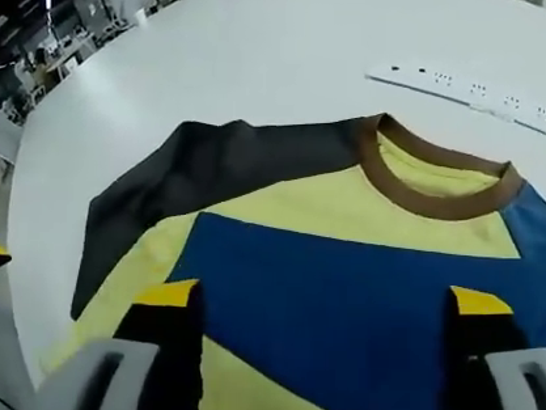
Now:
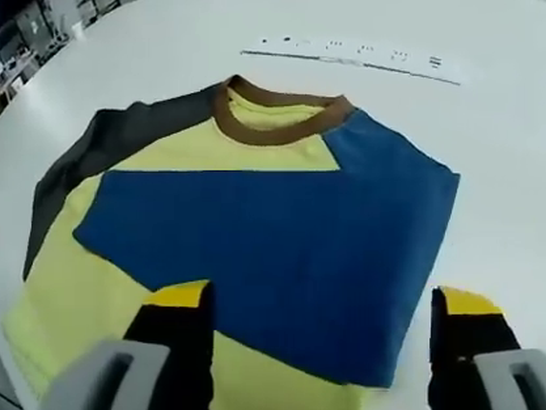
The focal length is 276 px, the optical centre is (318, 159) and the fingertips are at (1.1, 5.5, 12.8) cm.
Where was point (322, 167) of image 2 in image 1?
[502, 253]
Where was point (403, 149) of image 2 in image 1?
out of view
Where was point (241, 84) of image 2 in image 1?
[393, 127]
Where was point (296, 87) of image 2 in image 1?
[452, 139]
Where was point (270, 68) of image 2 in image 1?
[412, 107]
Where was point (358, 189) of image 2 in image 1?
[537, 282]
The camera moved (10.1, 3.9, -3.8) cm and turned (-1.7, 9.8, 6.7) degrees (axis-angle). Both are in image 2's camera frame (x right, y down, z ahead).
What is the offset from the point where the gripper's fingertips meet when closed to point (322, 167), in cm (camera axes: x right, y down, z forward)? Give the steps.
Same point in image 1: (502, 253)
Lens distortion: too large to triangulate
Depth ≈ 20.7 cm
Right of the camera = (x − centre x) × depth ÷ focal length = (322 − 318) × 20.7 ÷ 276 = 0.3 cm
Down from the camera = (y − centre y) × depth ÷ focal length = (167 − 159) × 20.7 ÷ 276 = 0.6 cm
From the fingertips = (right, down, depth) − fingertips = (0.3, 0.6, 20.7) − (1.1, 5.5, 12.8) = (-0.8, -4.9, 7.9) cm
If I closed now, would that point be between the fingertips? no
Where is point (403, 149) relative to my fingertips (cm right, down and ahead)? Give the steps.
Same point in image 1: out of view, so can't triangulate
Depth ≈ 20.7 cm
Right of the camera ≈ 6.6 cm
Down from the camera ≈ -0.7 cm
From the fingertips = (right, down, depth) − fingertips = (6.6, -0.7, 20.7) − (1.1, 5.5, 12.8) = (5.5, -6.2, 7.9) cm
If I closed now, would that point be between the fingertips? no
